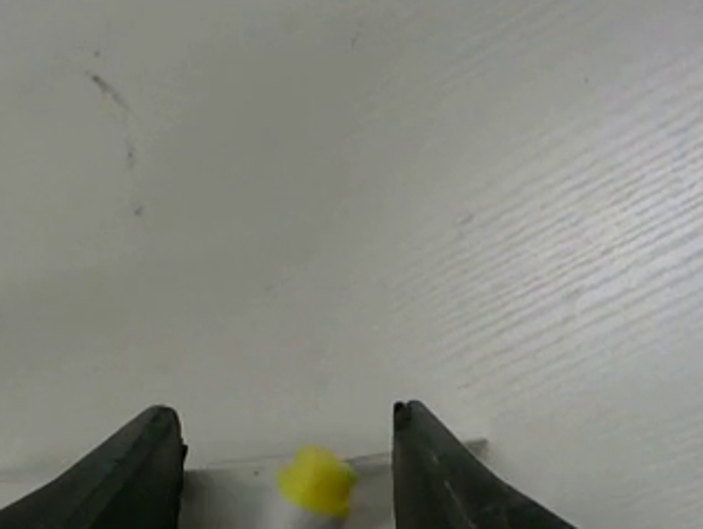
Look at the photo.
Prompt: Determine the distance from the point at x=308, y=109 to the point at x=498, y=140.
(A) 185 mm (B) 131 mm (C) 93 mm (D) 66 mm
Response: D

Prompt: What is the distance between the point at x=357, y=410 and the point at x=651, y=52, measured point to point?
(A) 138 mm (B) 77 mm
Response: A

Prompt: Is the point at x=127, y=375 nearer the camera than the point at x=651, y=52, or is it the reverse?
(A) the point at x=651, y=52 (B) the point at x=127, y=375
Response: A

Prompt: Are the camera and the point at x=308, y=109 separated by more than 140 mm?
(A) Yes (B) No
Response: A

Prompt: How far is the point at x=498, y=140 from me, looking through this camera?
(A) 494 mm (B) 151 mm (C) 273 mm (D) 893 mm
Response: C

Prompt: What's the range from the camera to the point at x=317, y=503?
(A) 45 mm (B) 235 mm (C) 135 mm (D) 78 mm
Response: C

